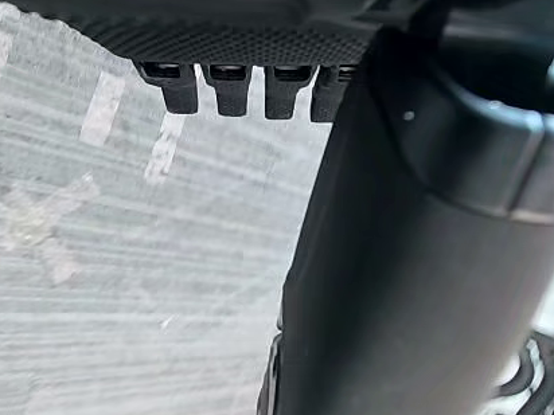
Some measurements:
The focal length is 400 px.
> If I'm looking through this camera, how far away is the point at x=417, y=376?
Approximately 56 millimeters.
> How much farther than the point at x=47, y=396 is the point at x=155, y=361 from the camera?
Approximately 115 millimeters.
> Would you say the point at x=104, y=160 sits under 1400 millimeters away from the camera?
Yes.
> Next, the distance between the point at x=155, y=361 and the point at x=417, y=376.
Approximately 787 millimeters.
> How far from the camera would you say the point at x=272, y=223 is?
Approximately 864 millimeters.
> what depth is the point at x=196, y=130 at
Approximately 696 millimeters.
> Now find how far the point at x=47, y=396 is from the point at x=272, y=223.
Approximately 496 millimeters.
> How far away does the point at x=67, y=301 sit from the point where this was shot?
Approximately 627 millimeters.
